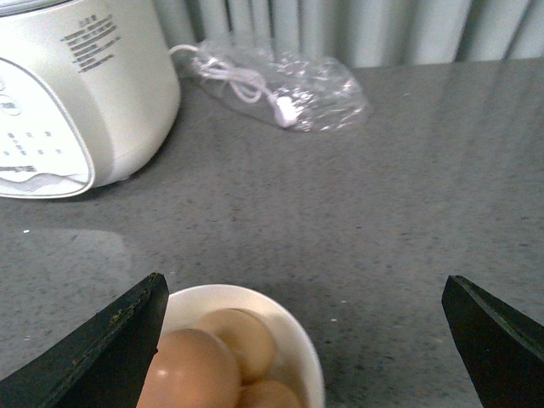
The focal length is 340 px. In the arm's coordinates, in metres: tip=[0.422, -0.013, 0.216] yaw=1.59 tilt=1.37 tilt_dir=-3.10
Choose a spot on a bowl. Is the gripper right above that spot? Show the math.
Bowl: at (297, 348)
Spot straight below the gripper: (307, 397)
Offset right in the image ≈ -0.004 m
Offset up in the image ≈ 0.025 m
Image right, in the arm's axes = (cos(yaw), sin(yaw)) = (cos(1.59), sin(1.59)) = (-0.019, 1.000)
Image up, in the arm's axes = (-sin(yaw), cos(yaw)) = (-1.000, -0.019)
Move = offset right · image right + offset up · image up = -0.004 · (-0.019, 1.000) + 0.025 · (-1.000, -0.019) = (-0.025, -0.004) m
Target = tip + move = (0.422, -0.013) + (-0.025, -0.004) = (0.397, -0.017) m
Length of the move = √((-0.025)² + (-0.004)²) = 0.025 m
Lined up (within 0.02 m)? 0.025 ≥ 0.02, so no
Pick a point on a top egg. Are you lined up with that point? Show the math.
Top egg: at (191, 374)
Spot straight below the gripper: (307, 397)
Offset right in the image ≈ -0.046 m
Offset up in the image ≈ -0.003 m
Image right, in the arm's axes = (cos(yaw), sin(yaw)) = (cos(1.59), sin(1.59)) = (-0.019, 1.000)
Image up, in the arm's axes = (-sin(yaw), cos(yaw)) = (-1.000, -0.019)
Move = offset right · image right + offset up · image up = -0.046 · (-0.019, 1.000) + (-0.003) · (-1.000, -0.019) = (0.004, -0.046) m
Target = tip + move = (0.422, -0.013) + (0.004, -0.046) = (0.426, -0.059) m
Length of the move = √(0.004² + (-0.046)²) = 0.046 m
Lined up (within 0.02 m)? 0.046 ≥ 0.02, so no
